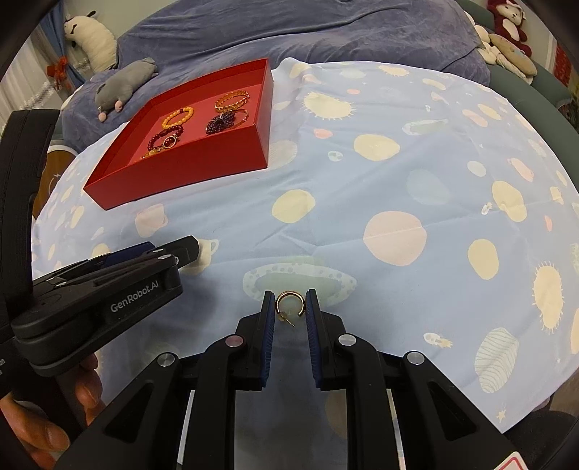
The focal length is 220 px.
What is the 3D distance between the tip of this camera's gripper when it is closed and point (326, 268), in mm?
33

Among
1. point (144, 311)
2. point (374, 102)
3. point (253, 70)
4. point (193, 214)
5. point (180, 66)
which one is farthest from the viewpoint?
point (180, 66)

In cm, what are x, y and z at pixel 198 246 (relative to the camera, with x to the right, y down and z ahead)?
(-6.9, 0.3, 15.8)

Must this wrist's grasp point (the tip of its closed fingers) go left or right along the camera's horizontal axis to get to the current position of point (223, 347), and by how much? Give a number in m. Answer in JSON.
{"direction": "left", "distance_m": 0.025}

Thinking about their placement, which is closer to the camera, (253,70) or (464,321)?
(464,321)

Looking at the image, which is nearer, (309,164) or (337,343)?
(337,343)

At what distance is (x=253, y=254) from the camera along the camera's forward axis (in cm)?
15.8

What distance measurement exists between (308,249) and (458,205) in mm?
134

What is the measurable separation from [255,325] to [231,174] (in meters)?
0.155

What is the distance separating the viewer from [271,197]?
180 millimetres

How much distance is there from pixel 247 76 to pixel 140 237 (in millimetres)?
304

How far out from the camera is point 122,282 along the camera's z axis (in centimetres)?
6.4

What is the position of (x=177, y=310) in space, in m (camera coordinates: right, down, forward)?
(-0.084, 0.050, 0.146)

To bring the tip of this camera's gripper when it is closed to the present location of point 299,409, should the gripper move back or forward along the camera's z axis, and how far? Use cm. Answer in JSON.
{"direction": "back", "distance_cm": 2.5}

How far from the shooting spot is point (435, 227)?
0.144 m

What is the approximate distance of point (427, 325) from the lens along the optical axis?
11.4 centimetres

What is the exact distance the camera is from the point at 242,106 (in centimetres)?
27.7

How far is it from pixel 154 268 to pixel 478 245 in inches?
8.17

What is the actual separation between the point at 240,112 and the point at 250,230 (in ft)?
0.659

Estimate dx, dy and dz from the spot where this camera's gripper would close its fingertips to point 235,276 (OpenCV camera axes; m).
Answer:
(-0.040, -0.014, 0.023)

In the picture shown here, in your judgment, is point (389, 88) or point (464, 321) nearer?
point (464, 321)

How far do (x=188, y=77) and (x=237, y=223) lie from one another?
3.010ft

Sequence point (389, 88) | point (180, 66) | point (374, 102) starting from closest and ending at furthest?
point (374, 102)
point (389, 88)
point (180, 66)

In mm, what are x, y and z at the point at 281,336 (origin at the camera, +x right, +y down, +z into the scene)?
(-5, 56, 128)

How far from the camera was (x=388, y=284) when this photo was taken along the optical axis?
132 mm

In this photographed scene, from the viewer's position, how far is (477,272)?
0.395 ft

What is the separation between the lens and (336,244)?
15.1 centimetres
